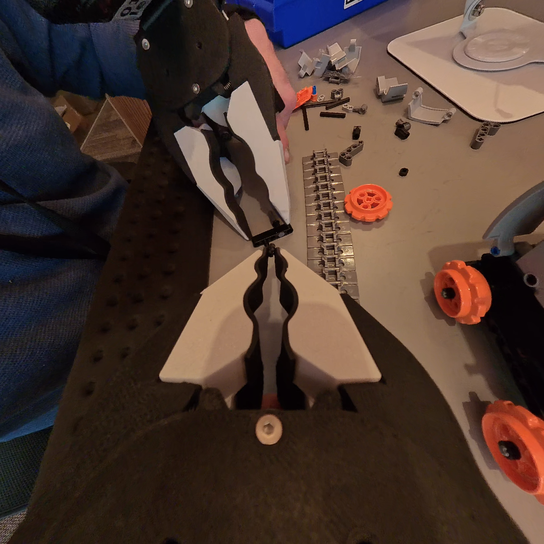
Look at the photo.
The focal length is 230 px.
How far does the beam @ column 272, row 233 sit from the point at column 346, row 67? Approx. 27.9 cm.
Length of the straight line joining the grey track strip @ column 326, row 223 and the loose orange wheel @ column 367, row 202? Approx. 3.9 cm.
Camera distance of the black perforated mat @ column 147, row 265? Approx. 20.1 cm.
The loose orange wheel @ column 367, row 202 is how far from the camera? Approx. 20.2 cm.
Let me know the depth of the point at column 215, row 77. Approx. 15.5 cm.
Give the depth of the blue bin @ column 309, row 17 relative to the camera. Approx. 36.5 cm.
